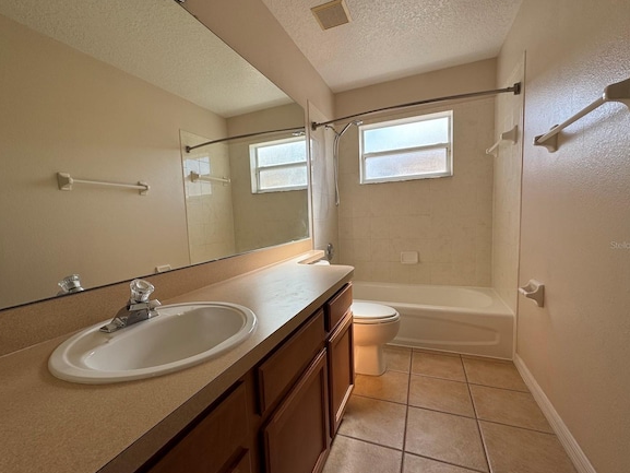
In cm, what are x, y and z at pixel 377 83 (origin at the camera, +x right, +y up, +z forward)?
(60, 149, 290)

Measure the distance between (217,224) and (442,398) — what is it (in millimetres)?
1622

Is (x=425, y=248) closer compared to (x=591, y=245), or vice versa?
(x=591, y=245)

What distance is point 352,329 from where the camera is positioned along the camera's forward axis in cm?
151

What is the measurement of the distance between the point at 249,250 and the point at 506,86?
2.32 m

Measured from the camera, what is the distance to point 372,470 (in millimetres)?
1228

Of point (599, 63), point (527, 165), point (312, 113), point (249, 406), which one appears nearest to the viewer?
point (249, 406)

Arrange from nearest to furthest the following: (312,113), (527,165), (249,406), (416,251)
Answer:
(249,406) → (527,165) → (312,113) → (416,251)

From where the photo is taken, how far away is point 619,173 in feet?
3.27

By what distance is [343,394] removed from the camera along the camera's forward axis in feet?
4.60

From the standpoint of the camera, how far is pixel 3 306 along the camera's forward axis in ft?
2.11

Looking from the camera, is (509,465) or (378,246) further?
(378,246)

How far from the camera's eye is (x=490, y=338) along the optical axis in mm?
2167

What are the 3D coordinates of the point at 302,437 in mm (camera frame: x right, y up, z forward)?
(-43, -678, 951)

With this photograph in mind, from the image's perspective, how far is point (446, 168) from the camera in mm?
2827

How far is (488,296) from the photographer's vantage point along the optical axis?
257 cm

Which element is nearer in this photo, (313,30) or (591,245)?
(591,245)

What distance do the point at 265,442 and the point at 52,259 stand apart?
0.74m

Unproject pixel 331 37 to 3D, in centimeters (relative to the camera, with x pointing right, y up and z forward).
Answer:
(11, 143, 214)

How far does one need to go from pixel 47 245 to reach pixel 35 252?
3cm

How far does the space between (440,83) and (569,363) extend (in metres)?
2.41

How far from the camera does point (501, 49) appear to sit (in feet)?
7.98

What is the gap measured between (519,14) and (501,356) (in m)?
2.32
